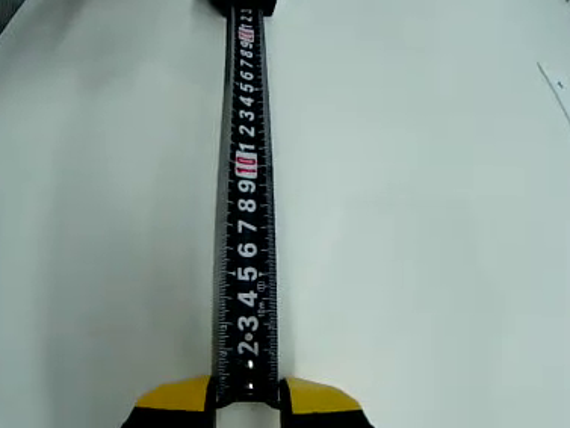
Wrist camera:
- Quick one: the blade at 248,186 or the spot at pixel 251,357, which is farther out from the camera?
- The blade at 248,186.
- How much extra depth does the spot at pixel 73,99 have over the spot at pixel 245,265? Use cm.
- Around 4.1 centimeters.
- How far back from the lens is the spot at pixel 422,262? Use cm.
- Around 14.7 centimeters.
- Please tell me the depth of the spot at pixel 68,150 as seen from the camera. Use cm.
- Around 15.0 centimeters.
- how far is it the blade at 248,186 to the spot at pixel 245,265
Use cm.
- Around 3.4 centimeters.
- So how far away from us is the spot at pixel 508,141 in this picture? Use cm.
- Around 18.5 centimeters.
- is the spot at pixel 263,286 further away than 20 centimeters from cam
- No.
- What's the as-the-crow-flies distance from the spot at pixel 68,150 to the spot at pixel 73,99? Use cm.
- Around 4.3 centimeters.
